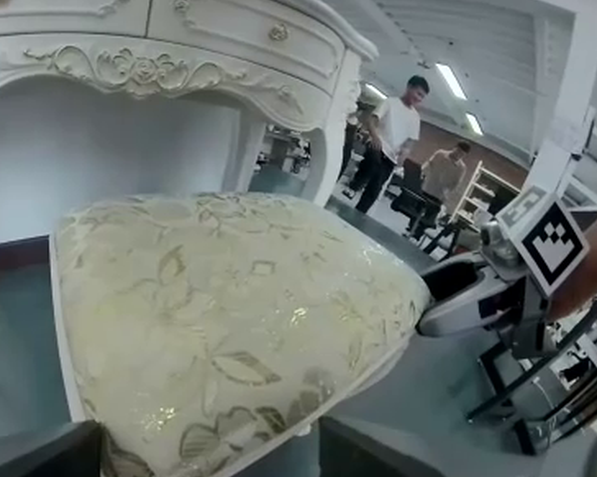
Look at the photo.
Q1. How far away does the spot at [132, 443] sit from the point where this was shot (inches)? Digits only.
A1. 2.2

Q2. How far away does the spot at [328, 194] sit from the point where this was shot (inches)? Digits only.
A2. 27.4

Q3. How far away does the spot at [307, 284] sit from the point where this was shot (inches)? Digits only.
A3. 6.6

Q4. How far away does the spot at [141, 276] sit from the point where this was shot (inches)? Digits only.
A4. 4.5

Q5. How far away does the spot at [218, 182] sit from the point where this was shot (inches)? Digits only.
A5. 37.7

